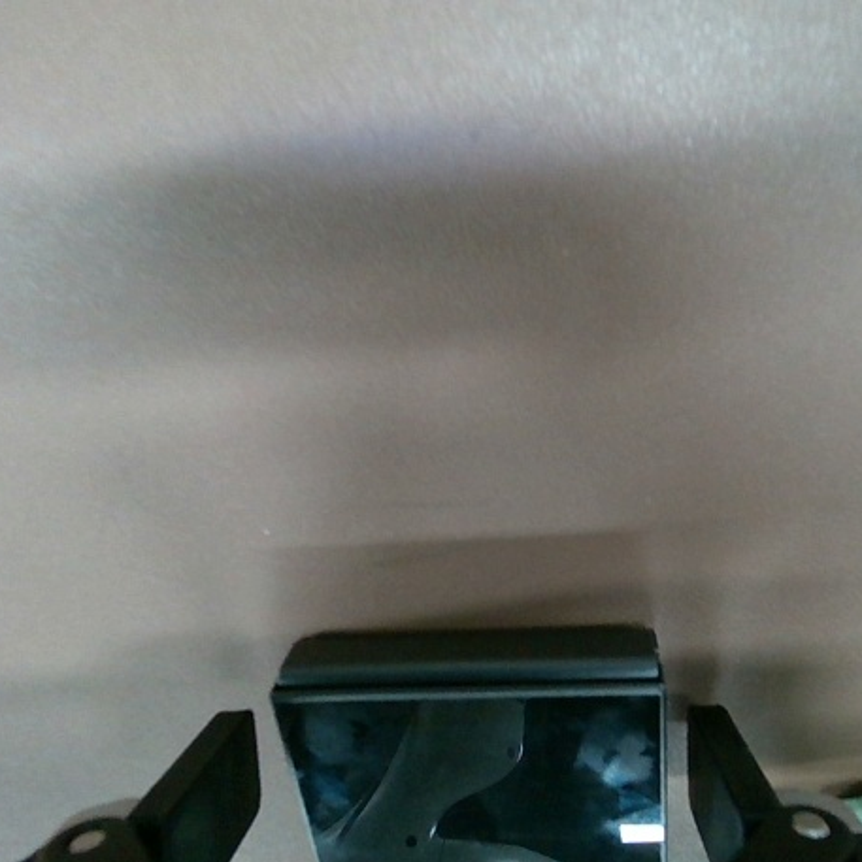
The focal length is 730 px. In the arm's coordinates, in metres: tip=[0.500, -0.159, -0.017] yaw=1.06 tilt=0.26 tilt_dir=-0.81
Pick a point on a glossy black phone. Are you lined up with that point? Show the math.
Glossy black phone: pixel (357, 783)
Where the gripper would land: (473, 721)
Error right in the image: about -0.019 m
Error up in the image: about 0.007 m (measured in the arm's xy plane; from this camera angle, the point appears below the landing spot)
Image right, in the arm's axes = (cos(yaw), sin(yaw)) = (cos(1.06), sin(1.06)) = (0.489, 0.872)
Image up, in the arm's axes = (-sin(yaw), cos(yaw)) = (-0.872, 0.489)
Move = error right * image right + error up * image up = -0.019 * (0.489, 0.872) + 0.007 * (-0.872, 0.489) = (-0.015, -0.013) m
Target = tip + move = (0.500, -0.159) + (-0.015, -0.013) = (0.485, -0.172) m
Length of the move = sqrt((-0.015)^2 + (-0.013)^2) = 0.01985 m
Lined up (within 0.02 m)? 0.01985 < 0.02, so yes
